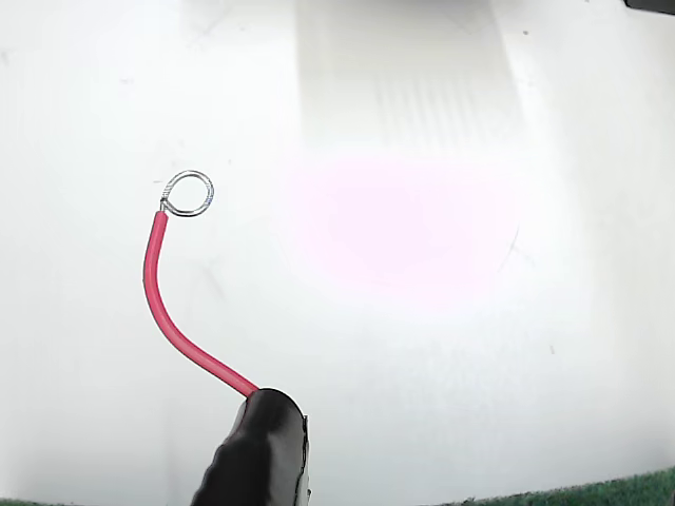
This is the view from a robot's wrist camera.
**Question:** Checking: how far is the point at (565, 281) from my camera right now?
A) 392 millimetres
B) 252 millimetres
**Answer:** B

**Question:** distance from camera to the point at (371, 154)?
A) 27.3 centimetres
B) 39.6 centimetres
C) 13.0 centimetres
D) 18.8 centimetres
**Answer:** A

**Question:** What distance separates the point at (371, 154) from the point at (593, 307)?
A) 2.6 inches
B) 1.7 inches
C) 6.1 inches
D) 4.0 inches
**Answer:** D

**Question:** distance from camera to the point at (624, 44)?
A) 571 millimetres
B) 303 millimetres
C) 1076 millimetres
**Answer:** B

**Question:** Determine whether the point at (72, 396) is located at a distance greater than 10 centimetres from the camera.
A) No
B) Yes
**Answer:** B

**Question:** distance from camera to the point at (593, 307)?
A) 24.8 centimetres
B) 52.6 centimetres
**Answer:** A

